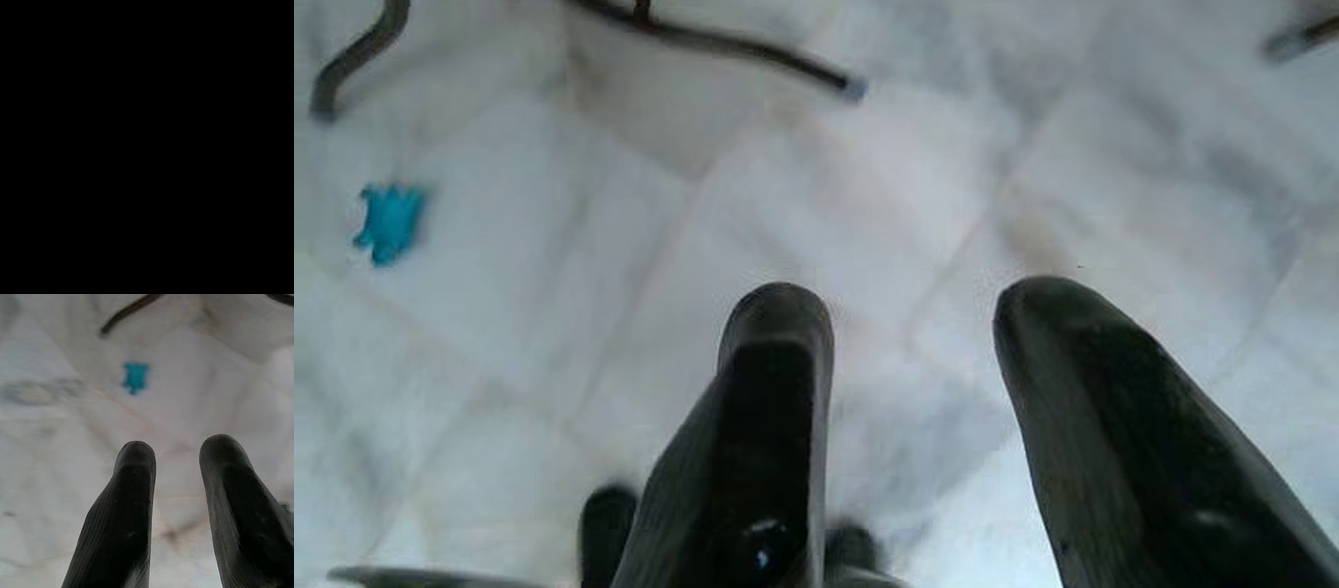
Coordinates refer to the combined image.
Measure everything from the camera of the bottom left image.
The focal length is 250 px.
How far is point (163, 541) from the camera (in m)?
0.623
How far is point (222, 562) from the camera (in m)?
0.073
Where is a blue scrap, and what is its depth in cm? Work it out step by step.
Location: (135, 376)
Opposite edges: (133, 395), (137, 362)
Span in the image = √((137 − 133)² + (395 − 362)²) = 33 px
Actual span ≈ 9.4 cm
Depth = focal length × actual span ÷ span in the image = 250 × 9.4 ÷ 33 = 71.2 cm
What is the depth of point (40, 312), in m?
0.796
